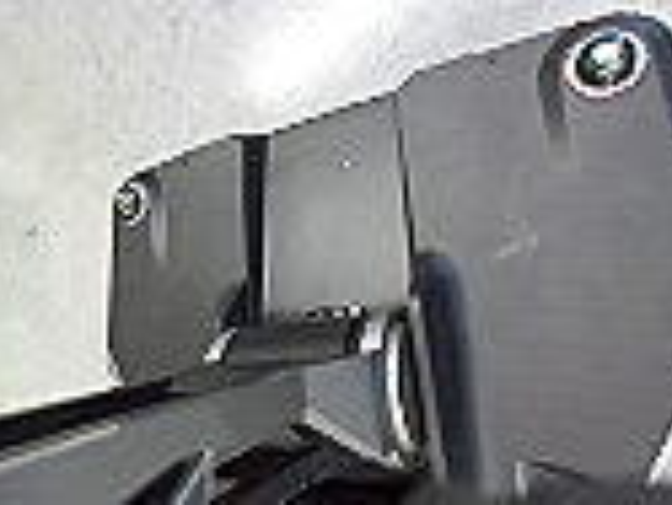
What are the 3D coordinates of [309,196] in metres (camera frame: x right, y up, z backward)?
(-0.032, 0.066, -0.569)

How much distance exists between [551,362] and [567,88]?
0.744ft

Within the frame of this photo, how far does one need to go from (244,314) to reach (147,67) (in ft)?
2.295

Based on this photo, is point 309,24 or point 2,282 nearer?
point 309,24

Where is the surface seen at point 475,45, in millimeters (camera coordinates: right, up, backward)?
(201, 301, -722)

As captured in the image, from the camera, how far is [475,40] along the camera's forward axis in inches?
28.49

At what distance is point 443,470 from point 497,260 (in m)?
0.177

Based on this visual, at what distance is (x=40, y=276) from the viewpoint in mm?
1110

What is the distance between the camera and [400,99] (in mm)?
494

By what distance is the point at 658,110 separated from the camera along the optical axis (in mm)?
390

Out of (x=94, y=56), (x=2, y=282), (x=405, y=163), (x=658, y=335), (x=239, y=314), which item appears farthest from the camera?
(x=2, y=282)

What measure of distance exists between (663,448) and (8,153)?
138.0 centimetres

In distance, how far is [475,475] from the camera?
39.7 centimetres

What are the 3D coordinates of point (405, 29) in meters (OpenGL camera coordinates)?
(0.108, 0.351, -0.772)

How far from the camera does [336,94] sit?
82.0 cm

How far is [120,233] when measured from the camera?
2.105 ft

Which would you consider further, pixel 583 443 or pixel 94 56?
pixel 94 56

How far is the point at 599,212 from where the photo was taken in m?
0.399

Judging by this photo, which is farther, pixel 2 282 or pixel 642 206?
pixel 2 282

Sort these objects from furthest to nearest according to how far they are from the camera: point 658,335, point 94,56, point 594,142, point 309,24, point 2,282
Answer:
point 2,282 > point 94,56 > point 309,24 > point 594,142 > point 658,335

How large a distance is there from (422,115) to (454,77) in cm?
4.4

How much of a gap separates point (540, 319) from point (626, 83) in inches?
7.80

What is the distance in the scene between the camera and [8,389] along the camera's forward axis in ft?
3.841
